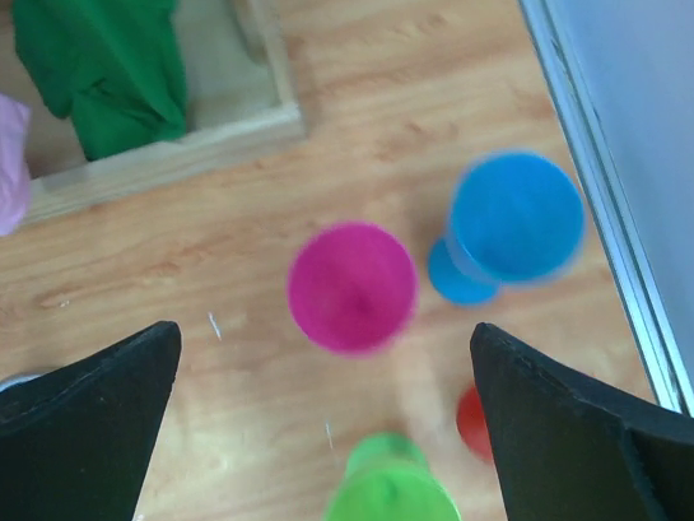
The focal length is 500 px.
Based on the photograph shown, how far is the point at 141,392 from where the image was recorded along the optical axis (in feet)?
0.399

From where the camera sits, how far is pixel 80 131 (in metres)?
0.497

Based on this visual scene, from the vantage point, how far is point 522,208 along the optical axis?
1.181 feet

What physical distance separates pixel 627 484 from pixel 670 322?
0.520 meters

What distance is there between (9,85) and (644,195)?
26.60 inches

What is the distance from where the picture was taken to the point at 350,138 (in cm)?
50.6

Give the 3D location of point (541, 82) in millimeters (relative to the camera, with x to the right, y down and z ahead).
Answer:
(197, -181, 504)

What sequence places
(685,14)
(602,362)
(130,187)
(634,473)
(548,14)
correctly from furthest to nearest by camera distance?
(548,14)
(130,187)
(602,362)
(685,14)
(634,473)

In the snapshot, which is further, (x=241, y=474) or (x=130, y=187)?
(x=130, y=187)

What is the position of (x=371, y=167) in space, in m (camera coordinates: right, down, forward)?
(0.024, -0.093, 0.499)

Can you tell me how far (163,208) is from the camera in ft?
1.656

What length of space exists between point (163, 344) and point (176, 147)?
36.3cm

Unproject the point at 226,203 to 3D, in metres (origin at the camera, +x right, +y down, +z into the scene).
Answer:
(-0.122, -0.058, 0.501)

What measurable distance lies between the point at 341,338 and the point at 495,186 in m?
0.151

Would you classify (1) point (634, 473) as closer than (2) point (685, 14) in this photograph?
Yes

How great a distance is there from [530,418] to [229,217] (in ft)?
1.411

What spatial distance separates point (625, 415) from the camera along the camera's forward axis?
0.080 meters

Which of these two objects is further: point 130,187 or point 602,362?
point 130,187

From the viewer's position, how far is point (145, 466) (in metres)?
0.124

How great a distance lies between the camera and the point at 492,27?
52.0 centimetres

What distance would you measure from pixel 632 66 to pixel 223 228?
0.418 m

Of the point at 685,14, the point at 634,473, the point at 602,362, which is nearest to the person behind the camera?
the point at 634,473

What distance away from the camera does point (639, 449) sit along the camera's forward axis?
6.7 centimetres
